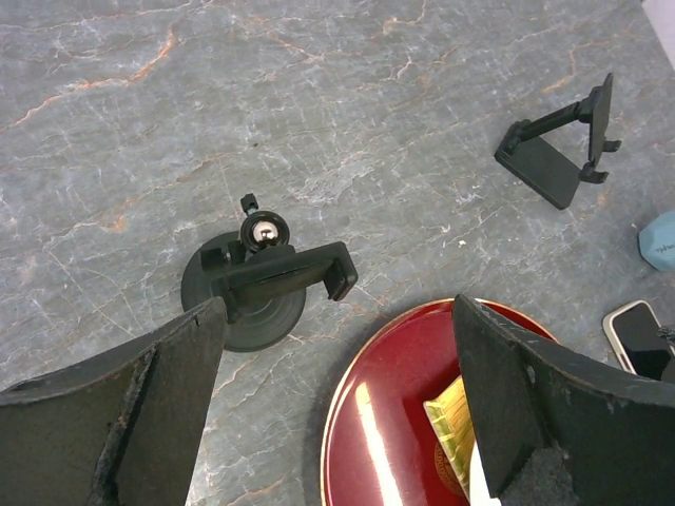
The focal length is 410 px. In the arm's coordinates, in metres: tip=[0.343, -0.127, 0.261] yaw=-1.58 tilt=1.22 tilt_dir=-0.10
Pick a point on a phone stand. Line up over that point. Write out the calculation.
Phone stand: at (249, 266)
Going straight down, the gripper lands at: (274, 361)
Offset right in the image ≈ -0.031 m
Offset up in the image ≈ 0.032 m
Image right, in the arm's axes = (cos(yaw), sin(yaw)) = (cos(-1.58), sin(-1.58)) = (-0.009, -1.000)
Image up, in the arm's axes = (-sin(yaw), cos(yaw)) = (1.000, -0.009)
Move = offset right × image right + offset up × image up = -0.031 × (-0.009, -1.000) + 0.032 × (1.000, -0.009) = (0.032, 0.031) m
Target = tip + move = (0.343, -0.127) + (0.032, 0.031) = (0.375, -0.096) m
Distance to move = √(0.032² + 0.031²) = 0.045 m
Lined up before moving (within 0.02 m)? 0.045 ≥ 0.02, so no
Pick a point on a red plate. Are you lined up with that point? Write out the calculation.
Red plate: at (383, 459)
Going straight down, the gripper lands at: (274, 361)
Offset right in the image ≈ 0.103 m
Offset up in the image ≈ -0.085 m
Image right, in the arm's axes = (cos(yaw), sin(yaw)) = (cos(-1.58), sin(-1.58)) = (-0.009, -1.000)
Image up, in the arm's axes = (-sin(yaw), cos(yaw)) = (1.000, -0.009)
Move = offset right × image right + offset up × image up = 0.103 × (-0.009, -1.000) + (-0.085) × (1.000, -0.009) = (-0.086, -0.102) m
Target = tip + move = (0.343, -0.127) + (-0.086, -0.102) = (0.257, -0.229) m
Distance to move = √((-0.086)² + (-0.102)²) = 0.133 m
Lined up (within 0.02 m)? 0.133 ≥ 0.02, so no
